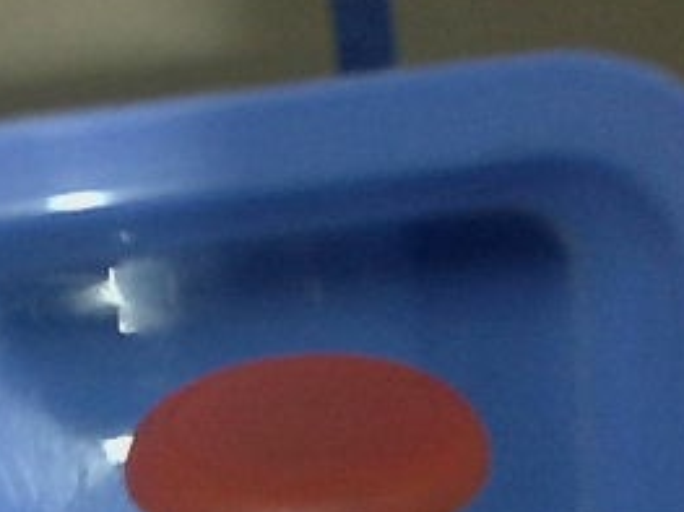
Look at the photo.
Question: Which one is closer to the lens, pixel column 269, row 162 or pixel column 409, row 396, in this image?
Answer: pixel column 409, row 396

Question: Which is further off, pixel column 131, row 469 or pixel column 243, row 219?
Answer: pixel column 243, row 219

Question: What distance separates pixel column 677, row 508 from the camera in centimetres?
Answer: about 19.9 centimeters

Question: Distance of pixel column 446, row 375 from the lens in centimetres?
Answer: about 20.9 centimeters

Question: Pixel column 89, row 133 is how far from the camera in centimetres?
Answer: about 16.9 centimeters

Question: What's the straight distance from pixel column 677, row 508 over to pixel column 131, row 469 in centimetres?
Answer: about 10.3 centimeters

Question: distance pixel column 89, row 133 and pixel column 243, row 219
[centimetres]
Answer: about 3.8 centimeters

